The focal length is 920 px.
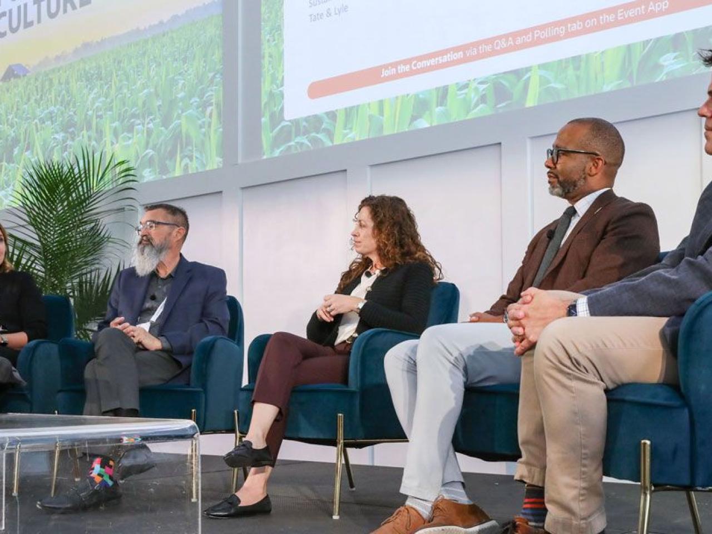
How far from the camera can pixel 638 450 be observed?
6.36 feet

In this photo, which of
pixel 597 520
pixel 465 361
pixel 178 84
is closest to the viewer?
pixel 597 520

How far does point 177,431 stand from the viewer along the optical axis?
2.03 metres

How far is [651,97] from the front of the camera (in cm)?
365

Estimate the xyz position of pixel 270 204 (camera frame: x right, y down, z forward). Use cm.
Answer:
(-50, -36, 530)

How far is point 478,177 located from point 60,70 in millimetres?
3860

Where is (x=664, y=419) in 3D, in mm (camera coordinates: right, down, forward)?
(644, 318, 1916)

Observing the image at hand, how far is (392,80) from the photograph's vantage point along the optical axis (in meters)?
4.54

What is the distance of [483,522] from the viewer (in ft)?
7.95

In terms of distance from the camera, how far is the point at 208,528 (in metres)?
2.84

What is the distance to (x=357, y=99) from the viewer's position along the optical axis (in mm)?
4695

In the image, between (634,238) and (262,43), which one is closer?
(634,238)

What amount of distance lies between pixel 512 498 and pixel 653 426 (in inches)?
66.6

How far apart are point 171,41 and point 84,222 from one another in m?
1.29

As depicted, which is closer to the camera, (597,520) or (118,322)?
(597,520)

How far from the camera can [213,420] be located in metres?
3.64

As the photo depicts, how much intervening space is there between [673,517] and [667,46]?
1795mm

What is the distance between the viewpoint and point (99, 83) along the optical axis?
6477mm

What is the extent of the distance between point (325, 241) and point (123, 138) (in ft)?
6.69

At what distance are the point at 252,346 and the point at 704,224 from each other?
1.83m

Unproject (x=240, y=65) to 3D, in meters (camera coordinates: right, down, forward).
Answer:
(-0.69, -1.19, 5.45)

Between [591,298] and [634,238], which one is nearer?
[591,298]

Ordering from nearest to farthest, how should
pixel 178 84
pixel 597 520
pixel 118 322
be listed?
pixel 597 520, pixel 118 322, pixel 178 84
